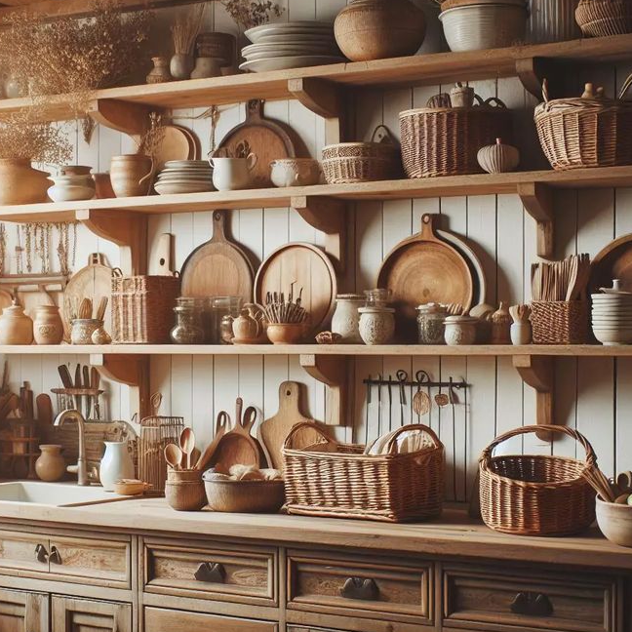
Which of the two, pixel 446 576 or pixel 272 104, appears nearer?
pixel 446 576

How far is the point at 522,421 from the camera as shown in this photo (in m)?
3.48

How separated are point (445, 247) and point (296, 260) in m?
0.56

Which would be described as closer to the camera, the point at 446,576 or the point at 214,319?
the point at 446,576

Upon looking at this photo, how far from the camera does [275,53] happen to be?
11.9ft

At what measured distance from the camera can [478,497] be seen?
3.28m

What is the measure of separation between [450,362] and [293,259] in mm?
673

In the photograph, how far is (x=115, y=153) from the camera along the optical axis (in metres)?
4.24

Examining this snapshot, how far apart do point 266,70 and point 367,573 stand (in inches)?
65.4

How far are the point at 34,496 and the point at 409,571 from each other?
5.68ft

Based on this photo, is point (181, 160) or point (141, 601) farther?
point (181, 160)

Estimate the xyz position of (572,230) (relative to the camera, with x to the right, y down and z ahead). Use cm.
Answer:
(79, -26, 342)

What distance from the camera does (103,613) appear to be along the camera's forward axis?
3466 mm

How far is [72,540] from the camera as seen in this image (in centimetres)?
354

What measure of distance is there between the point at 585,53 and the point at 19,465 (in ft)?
8.49

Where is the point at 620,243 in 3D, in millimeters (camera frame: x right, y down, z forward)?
(910, -217, 3309)

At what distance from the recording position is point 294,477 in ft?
11.1

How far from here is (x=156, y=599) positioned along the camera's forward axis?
3372 millimetres

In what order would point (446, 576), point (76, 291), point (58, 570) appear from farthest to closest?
point (76, 291) > point (58, 570) > point (446, 576)

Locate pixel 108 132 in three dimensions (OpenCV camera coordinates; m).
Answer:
(-0.80, -0.71, 4.27)

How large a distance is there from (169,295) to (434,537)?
1.48 meters

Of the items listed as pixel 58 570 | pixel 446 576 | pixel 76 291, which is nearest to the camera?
pixel 446 576

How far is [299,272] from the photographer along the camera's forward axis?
3844 mm
